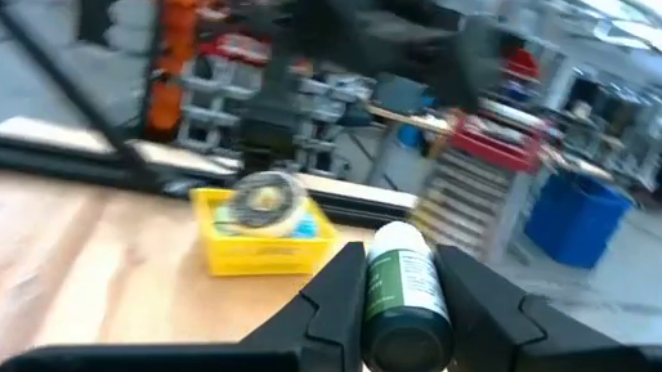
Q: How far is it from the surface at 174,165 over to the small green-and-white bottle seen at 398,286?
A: Straight line: 24.1 in.
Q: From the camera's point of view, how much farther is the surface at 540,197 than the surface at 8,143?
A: The surface at 540,197 is 103.1 in farther back.
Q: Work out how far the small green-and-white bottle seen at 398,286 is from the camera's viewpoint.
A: Looks like 3.3 in.
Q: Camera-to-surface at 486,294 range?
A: Somewhere near 2.9 in.
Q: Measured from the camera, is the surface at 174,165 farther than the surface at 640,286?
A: nope
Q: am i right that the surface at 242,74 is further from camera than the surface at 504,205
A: yep
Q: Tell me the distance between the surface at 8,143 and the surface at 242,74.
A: 64.1 in or so.
